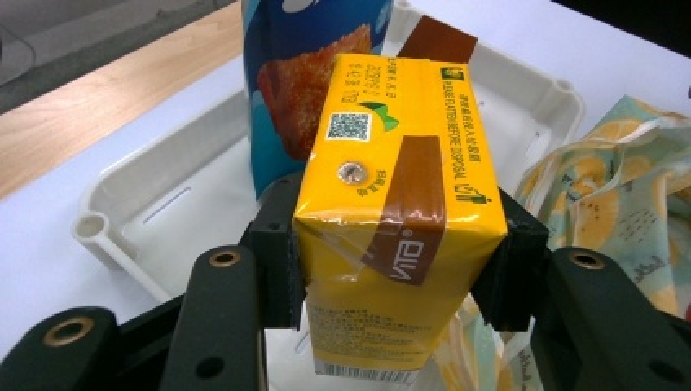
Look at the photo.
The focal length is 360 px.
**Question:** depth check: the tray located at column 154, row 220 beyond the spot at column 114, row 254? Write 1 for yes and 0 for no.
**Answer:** 1

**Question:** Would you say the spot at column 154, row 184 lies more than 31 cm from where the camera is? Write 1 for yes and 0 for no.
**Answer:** 0

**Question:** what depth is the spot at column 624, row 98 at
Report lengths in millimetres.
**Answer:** Roughly 243 mm.

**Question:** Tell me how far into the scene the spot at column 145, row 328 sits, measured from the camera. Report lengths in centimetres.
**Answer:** Roughly 6.7 cm.

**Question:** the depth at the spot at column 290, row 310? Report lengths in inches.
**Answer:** Estimated at 3.2 in.

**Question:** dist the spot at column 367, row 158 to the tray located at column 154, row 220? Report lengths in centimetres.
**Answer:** My estimate is 18.3 cm.

